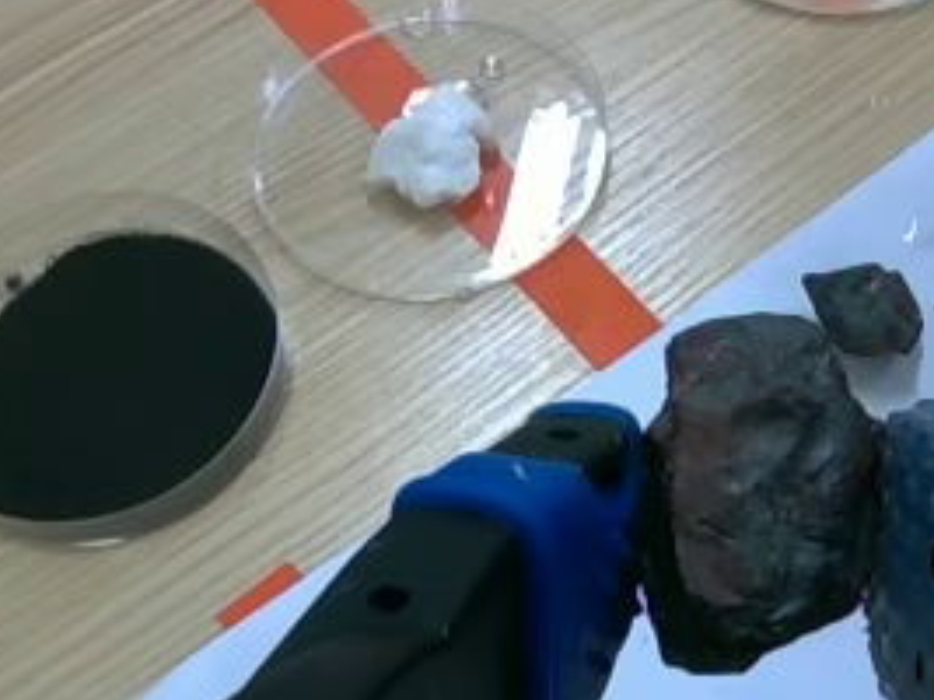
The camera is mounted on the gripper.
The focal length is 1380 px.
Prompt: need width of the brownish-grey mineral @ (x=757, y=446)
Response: About 0.024 m.

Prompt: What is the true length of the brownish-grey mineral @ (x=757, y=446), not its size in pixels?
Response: That's around 0.036 m.

